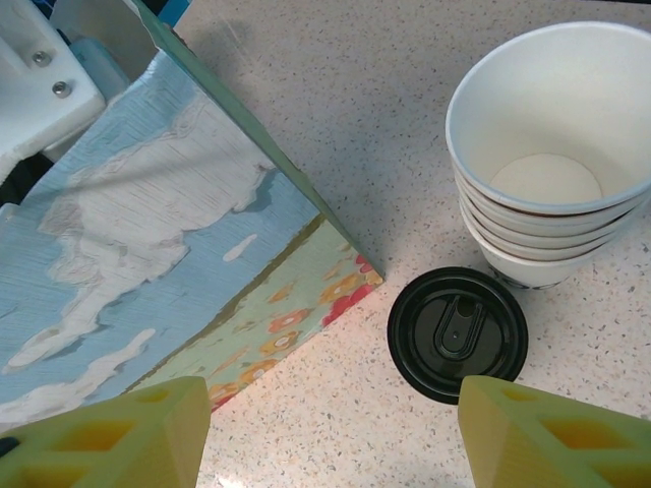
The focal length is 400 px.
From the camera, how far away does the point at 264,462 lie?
0.336 m

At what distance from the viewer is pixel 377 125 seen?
0.411 metres

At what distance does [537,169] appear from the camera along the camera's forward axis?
23.7 centimetres

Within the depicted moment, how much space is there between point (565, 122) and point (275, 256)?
17.2cm

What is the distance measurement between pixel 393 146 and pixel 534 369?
0.233 m

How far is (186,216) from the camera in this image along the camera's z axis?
164 millimetres

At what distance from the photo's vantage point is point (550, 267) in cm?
20.9

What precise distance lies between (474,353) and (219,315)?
17.1cm

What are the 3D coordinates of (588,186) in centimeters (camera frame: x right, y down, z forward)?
(14.8, -3.5, 22.3)

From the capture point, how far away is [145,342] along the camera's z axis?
0.720 ft

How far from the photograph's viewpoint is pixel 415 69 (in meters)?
0.417

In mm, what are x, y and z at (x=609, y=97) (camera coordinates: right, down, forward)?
(129, -69, 180)

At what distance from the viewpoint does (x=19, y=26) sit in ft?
0.471

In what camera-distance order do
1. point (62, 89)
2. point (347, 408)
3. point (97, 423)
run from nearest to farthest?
1. point (97, 423)
2. point (62, 89)
3. point (347, 408)

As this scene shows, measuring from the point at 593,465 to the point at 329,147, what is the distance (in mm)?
395

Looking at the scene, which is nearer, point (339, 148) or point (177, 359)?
point (177, 359)

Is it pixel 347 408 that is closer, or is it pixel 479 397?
pixel 479 397

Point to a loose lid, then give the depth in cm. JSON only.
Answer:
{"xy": [459, 334], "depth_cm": 27.6}
